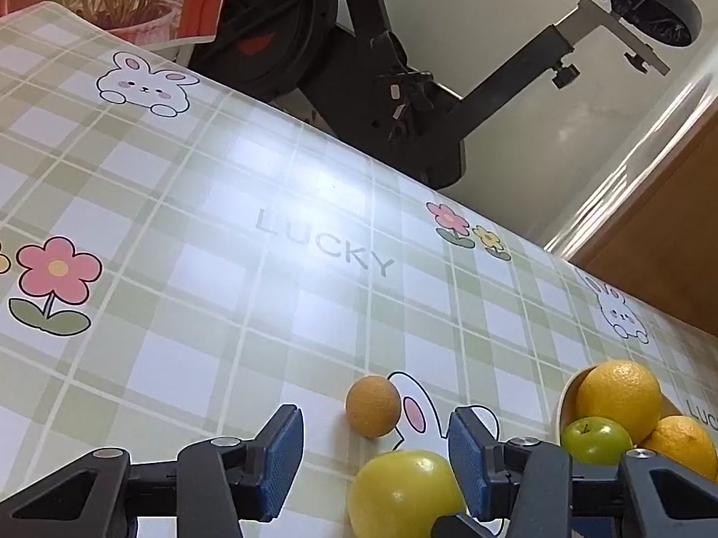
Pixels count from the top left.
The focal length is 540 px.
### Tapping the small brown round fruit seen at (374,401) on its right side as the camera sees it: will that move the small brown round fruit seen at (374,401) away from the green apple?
Yes

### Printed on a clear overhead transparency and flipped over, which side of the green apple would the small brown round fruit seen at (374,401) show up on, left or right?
Right

